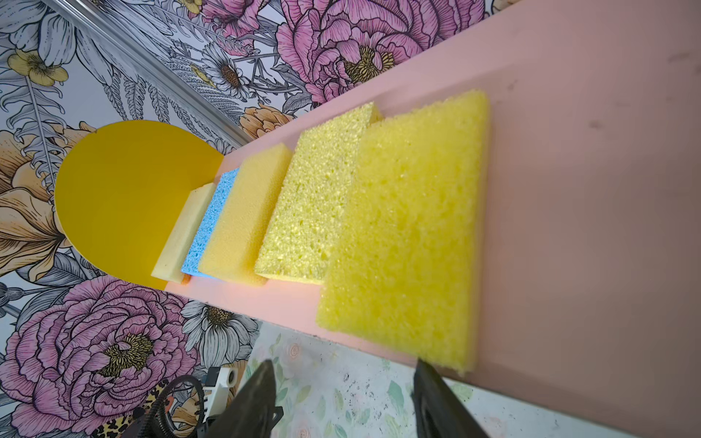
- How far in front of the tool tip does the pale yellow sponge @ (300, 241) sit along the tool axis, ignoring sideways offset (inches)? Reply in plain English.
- Along the gripper's pointing direction, the pale yellow sponge @ (300, 241) lies ahead of the fingertips by 3.0in.
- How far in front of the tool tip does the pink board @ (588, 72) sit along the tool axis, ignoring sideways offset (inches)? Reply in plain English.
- Along the gripper's pointing direction, the pink board @ (588, 72) lies ahead of the fingertips by 2.5in.
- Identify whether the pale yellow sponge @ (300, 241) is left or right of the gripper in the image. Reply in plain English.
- The lateral correction needed for the pale yellow sponge @ (300, 241) is to the left.
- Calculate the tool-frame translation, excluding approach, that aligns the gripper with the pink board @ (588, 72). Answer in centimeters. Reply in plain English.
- The in-plane displacement from the gripper axis to the pink board @ (588, 72) amounts to 10.9cm to the right and 9.8cm up.
